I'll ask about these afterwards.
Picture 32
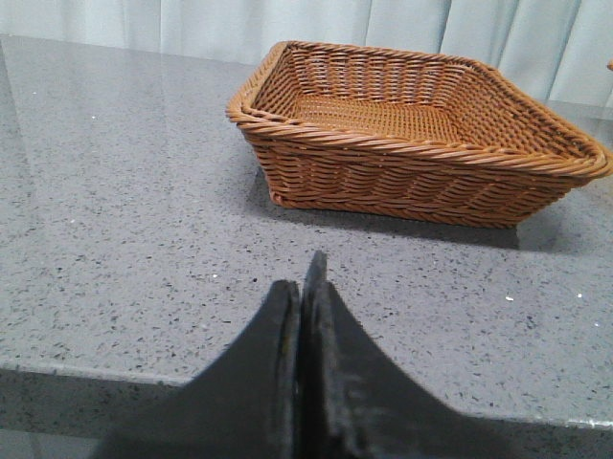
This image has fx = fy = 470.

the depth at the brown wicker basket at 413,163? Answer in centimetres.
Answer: The range from the camera to the brown wicker basket at 413,163 is 27.3 cm.
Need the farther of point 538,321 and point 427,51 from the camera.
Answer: Of the two, point 538,321 and point 427,51, the farther is point 427,51.
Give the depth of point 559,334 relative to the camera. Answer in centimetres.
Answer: From the viewpoint of this photo, point 559,334 is 23.4 cm away.
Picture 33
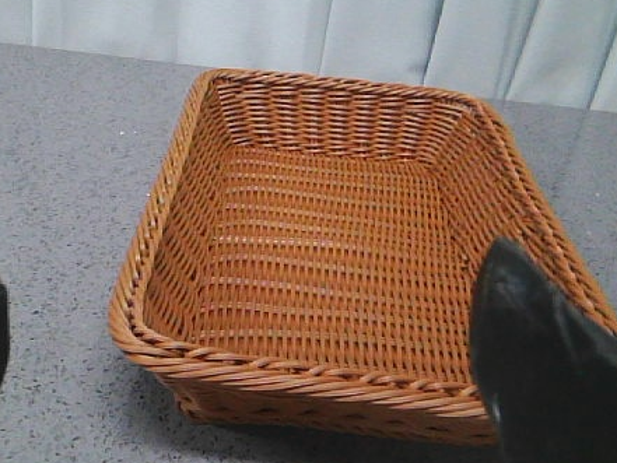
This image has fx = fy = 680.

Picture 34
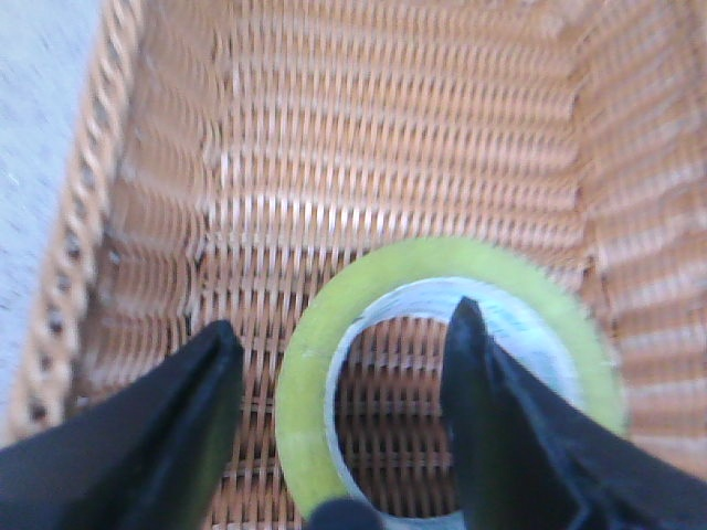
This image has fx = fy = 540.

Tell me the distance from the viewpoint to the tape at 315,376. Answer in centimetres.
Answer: The tape at 315,376 has a depth from the camera of 16.9 cm.
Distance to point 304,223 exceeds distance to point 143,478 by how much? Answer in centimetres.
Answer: The range offset of point 304,223 beyond point 143,478 is 16.7 cm.
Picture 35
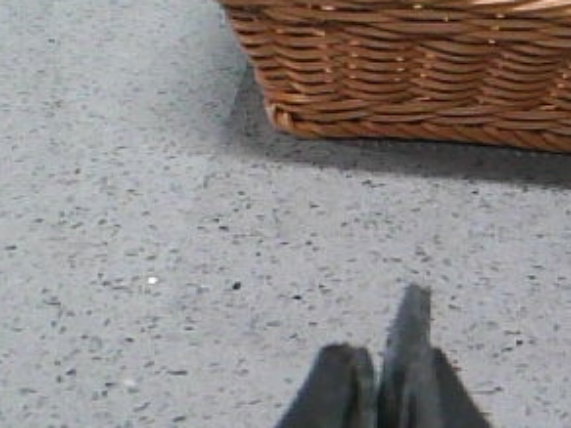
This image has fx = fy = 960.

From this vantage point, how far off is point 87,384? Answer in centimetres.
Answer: The image puts point 87,384 at a depth of 21.4 cm.
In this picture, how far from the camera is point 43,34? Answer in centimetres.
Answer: The range from the camera to point 43,34 is 38.4 cm.
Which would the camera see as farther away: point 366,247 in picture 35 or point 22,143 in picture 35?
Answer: Between point 366,247 in picture 35 and point 22,143 in picture 35, the object deeper in the scene is point 22,143 in picture 35.
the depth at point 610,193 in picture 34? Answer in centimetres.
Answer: The distance from the camera to point 610,193 in picture 34 is 24.6 cm.
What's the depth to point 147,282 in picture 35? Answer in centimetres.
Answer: Looking through the camera, point 147,282 in picture 35 is about 24.5 cm away.
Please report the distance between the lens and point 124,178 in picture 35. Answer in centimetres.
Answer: The distance from the camera to point 124,178 in picture 35 is 29.0 cm.
